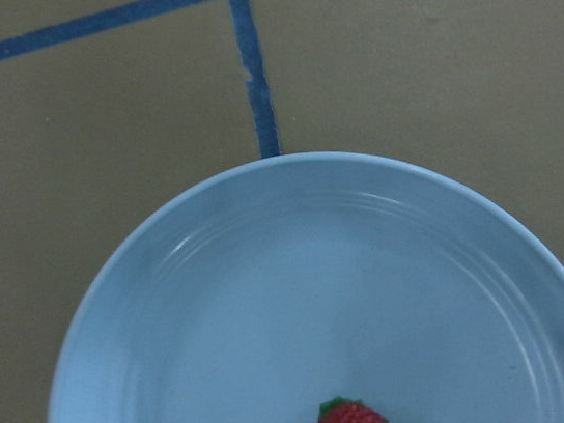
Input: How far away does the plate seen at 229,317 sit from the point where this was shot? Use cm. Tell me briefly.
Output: I'd say 19.3 centimetres.
